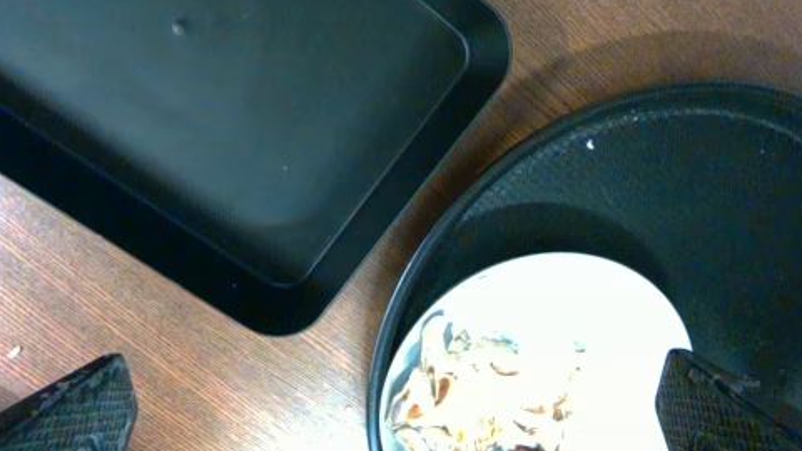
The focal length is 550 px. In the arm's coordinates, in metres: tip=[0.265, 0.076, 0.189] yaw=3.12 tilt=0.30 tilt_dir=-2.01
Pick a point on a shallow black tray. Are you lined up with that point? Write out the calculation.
Shallow black tray: at (184, 74)
Spot straight below the gripper: (354, 184)
Offset right in the image ≈ -0.084 m
Offset up in the image ≈ 0.057 m
Image right, in the arm's axes = (cos(yaw), sin(yaw)) = (cos(3.12), sin(3.12)) = (-1.000, 0.022)
Image up, in the arm's axes = (-sin(yaw), cos(yaw)) = (-0.022, -1.000)
Move = offset right × image right + offset up × image up = -0.084 × (-1.000, 0.022) + 0.057 × (-0.022, -1.000) = (0.083, -0.059) m
Goal = tip + move = (0.265, 0.076) + (0.083, -0.059) = (0.348, 0.017) m
Length of the move = √(0.083² + (-0.059)²) = 0.102 m
Lined up (within 0.02 m)? 0.102 ≥ 0.02, so no
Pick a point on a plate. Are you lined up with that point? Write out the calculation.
Plate: at (600, 308)
Spot straight below the gripper: (354, 184)
Offset right in the image ≈ 0.142 m
Offset up in the image ≈ -0.074 m
Image right, in the arm's axes = (cos(yaw), sin(yaw)) = (cos(3.12), sin(3.12)) = (-1.000, 0.022)
Image up, in the arm's axes = (-sin(yaw), cos(yaw)) = (-0.022, -1.000)
Move = offset right × image right + offset up × image up = 0.142 × (-1.000, 0.022) + (-0.074) × (-0.022, -1.000) = (-0.140, 0.077) m
Goal = tip + move = (0.265, 0.076) + (-0.140, 0.077) = (0.125, 0.153) m
Length of the move = √((-0.140)² + 0.077²) = 0.160 m
Lined up (within 0.02 m)? 0.160 ≥ 0.02, so no
